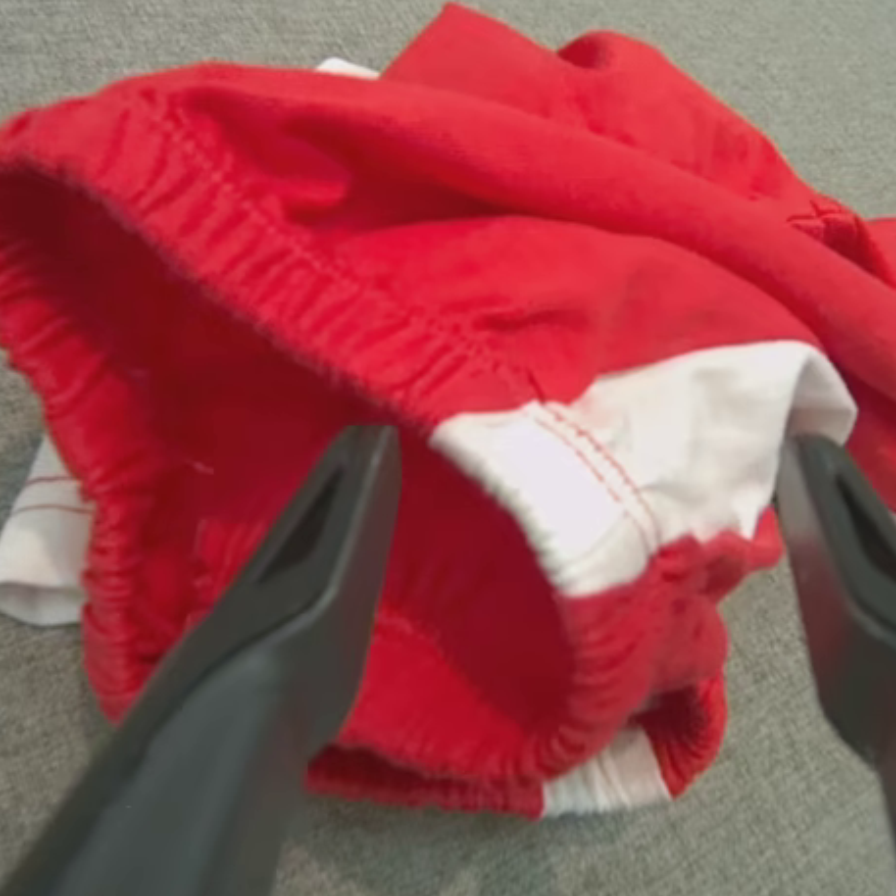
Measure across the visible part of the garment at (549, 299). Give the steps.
True size ≈ 14.0 cm
Endpoints: (456, 9), (701, 769)
Apparent size = √((701 − 456)² + (769 − 9)²) = 799 px
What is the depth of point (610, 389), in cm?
12.2
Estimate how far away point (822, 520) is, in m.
0.09
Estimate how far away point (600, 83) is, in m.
0.17
